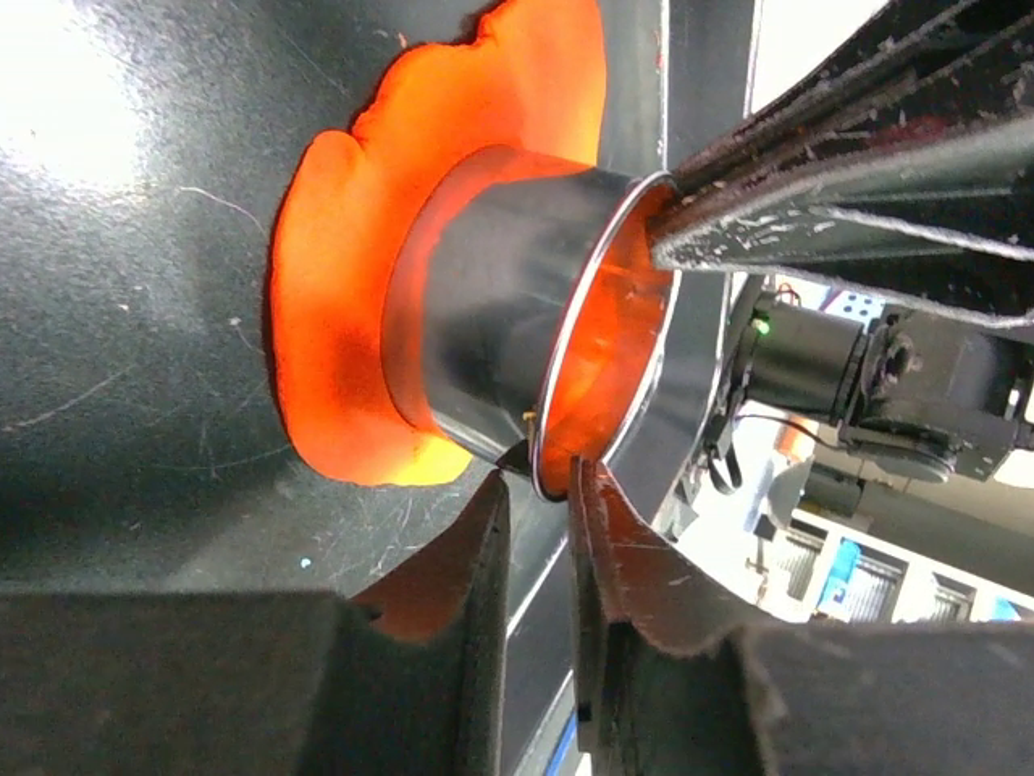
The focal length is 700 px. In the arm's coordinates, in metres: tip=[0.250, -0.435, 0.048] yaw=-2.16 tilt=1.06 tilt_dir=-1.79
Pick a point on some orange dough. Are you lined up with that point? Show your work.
Orange dough: at (504, 89)
Where the gripper would land if lowered straight down: (434, 435)
Error right in the image ≈ 0.026 m
Error up in the image ≈ 0.073 m
Image right, in the arm's axes = (cos(yaw), sin(yaw)) = (cos(-2.16), sin(-2.16)) = (-0.556, -0.831)
Image up, in the arm's axes = (-sin(yaw), cos(yaw)) = (0.831, -0.556)
Move = error right * image right + error up * image up = 0.026 * (-0.556, -0.831) + 0.073 * (0.831, -0.556) = (0.046, -0.062) m
New position = tip + move = (0.250, -0.435) + (0.046, -0.062) = (0.296, -0.497) m
Length of the move = sqrt(0.046^2 + (-0.062)^2) = 0.077 m
Lined up (within 0.02 m)? 0.077 >= 0.02, so no
